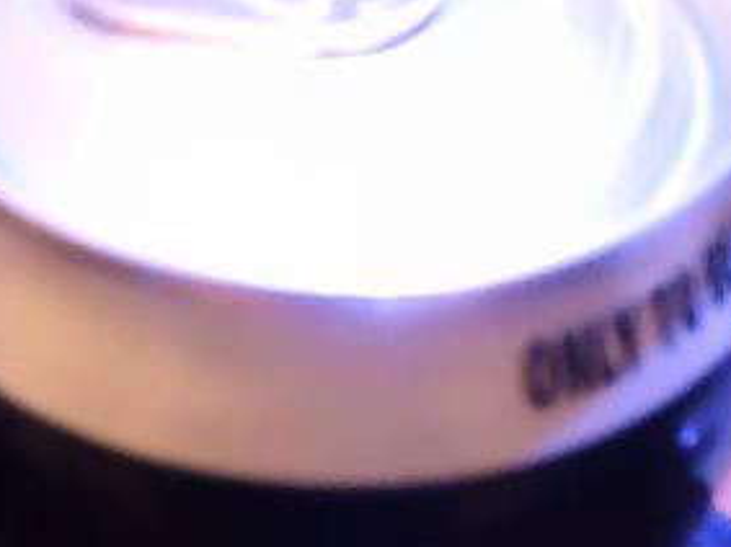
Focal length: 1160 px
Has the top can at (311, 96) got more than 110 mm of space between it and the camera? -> Nope.
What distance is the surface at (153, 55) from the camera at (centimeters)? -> 6.1 cm.
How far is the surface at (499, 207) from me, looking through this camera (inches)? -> 2.2 in.
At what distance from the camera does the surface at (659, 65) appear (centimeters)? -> 6.6 cm.
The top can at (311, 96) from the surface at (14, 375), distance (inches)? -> 0.8 in.
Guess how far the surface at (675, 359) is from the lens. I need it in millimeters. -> 62 mm.
